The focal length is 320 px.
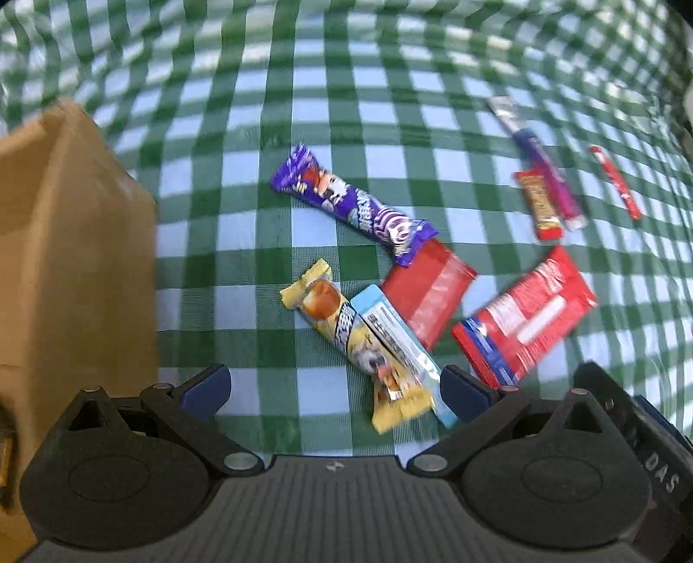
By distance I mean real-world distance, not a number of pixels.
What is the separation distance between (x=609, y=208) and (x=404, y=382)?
0.300 meters

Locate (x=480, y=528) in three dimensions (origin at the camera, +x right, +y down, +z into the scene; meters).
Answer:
(0.024, 0.040, 0.038)

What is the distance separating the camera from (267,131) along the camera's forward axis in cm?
24.9

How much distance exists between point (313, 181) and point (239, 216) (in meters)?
0.062

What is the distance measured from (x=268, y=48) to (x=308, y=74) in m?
0.073

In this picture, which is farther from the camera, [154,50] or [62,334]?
[154,50]

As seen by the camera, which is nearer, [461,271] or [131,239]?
[131,239]

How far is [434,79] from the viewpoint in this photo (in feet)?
0.910

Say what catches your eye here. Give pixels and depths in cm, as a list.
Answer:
- plain red wrapper (426, 290): 21.5 cm
- light blue bar (400, 346): 19.3 cm
- large red packet (526, 316): 21.6 cm
- purple bar (353, 203): 21.6 cm
- cardboard box (73, 268): 11.1 cm
- yellow bar (355, 342): 19.2 cm

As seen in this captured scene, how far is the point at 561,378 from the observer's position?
0.205m

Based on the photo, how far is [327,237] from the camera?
228mm

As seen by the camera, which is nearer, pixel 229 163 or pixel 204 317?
pixel 204 317

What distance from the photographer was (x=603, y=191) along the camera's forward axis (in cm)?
25.4

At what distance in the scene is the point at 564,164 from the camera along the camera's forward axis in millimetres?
255

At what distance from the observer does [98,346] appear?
0.131 meters

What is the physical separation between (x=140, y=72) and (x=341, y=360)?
39.1 cm

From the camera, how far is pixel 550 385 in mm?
204

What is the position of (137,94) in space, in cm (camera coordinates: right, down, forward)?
(-22.8, -22.2, 26.4)
